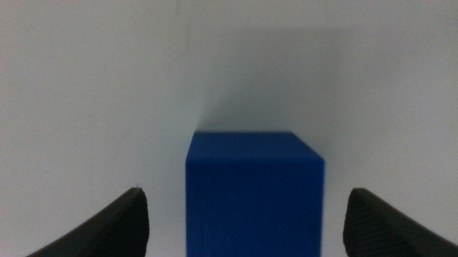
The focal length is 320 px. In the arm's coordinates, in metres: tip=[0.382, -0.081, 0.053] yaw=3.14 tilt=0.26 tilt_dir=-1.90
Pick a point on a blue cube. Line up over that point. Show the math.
Blue cube: pixel (255, 171)
Where the gripper would land: (244, 217)
Offset right in the picture ≈ 0.004 m
Offset up in the picture ≈ 0.018 m
Picture right, in the arm's axes = (cos(yaw), sin(yaw)) = (cos(3.14), sin(3.14)) = (-1.000, 0.002)
Picture up, in the arm's axes = (-sin(yaw), cos(yaw)) = (-0.002, -1.000)
Move = offset right × picture right + offset up × picture up = 0.004 × (-1.000, 0.002) + 0.018 × (-0.002, -1.000) = (-0.004, -0.018) m
New position = tip + move = (0.382, -0.081) + (-0.004, -0.018) = (0.378, -0.099) m
Distance to move = √((-0.004)² + (-0.018)²) = 0.018 m
Lined up already (within 0.02 m)? 0.018 < 0.02, so yes
